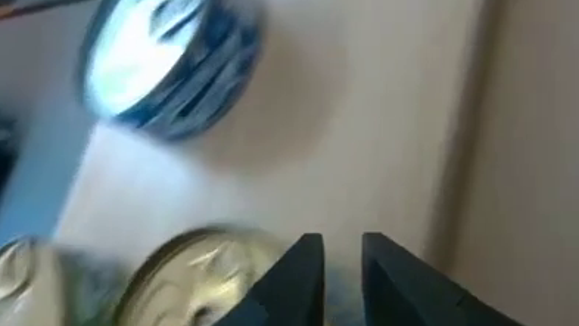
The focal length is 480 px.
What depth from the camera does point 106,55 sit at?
0.21 m

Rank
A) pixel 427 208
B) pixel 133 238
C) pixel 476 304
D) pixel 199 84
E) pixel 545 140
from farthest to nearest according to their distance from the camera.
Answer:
pixel 133 238 > pixel 199 84 > pixel 545 140 > pixel 427 208 > pixel 476 304

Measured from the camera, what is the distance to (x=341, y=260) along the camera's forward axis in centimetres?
14.7

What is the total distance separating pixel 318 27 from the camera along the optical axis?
188 millimetres

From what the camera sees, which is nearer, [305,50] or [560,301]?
[560,301]

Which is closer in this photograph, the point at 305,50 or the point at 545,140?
the point at 545,140

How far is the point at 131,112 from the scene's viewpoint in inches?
7.48

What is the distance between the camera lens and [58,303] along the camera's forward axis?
17.1cm

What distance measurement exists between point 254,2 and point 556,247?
0.500 feet

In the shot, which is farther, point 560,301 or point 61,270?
point 61,270

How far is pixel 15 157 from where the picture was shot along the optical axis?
2.53m

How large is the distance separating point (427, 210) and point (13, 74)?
3.31 m

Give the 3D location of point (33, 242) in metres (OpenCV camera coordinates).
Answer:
(-0.102, 0.032, 0.192)

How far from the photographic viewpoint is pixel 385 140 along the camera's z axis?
0.502 feet

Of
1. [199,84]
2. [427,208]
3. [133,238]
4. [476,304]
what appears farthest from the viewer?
[133,238]

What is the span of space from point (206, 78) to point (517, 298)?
135 millimetres

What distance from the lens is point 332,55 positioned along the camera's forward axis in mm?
179

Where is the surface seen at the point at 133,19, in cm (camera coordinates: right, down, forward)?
(-6.6, -6.1, 20.7)

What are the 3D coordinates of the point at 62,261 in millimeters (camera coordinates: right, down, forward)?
(-84, 37, 178)

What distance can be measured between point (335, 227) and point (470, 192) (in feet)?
0.19

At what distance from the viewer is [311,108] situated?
17.6 cm

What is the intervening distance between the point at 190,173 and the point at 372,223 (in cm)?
8.9

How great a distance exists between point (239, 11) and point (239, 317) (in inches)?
5.96
